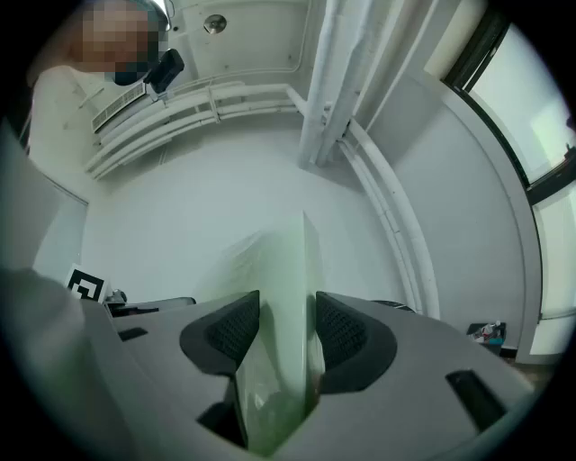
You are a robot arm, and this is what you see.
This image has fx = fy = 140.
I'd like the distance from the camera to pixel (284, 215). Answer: Approximately 43.3 inches.
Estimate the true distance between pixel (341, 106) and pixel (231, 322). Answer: Approximately 44.9 inches.
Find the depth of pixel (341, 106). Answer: Approximately 27.4 inches.
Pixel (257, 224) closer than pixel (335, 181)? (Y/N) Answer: Y.
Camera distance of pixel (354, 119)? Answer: Approximately 32.0 inches.
